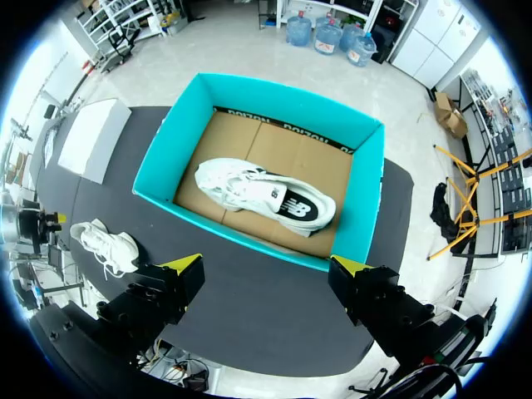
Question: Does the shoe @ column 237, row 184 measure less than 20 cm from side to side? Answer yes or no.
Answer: yes

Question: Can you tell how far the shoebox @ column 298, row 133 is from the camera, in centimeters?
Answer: 42.0 cm

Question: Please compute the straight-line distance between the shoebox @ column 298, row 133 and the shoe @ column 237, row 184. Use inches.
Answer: 8.7 in

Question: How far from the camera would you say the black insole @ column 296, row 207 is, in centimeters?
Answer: 34.1 cm

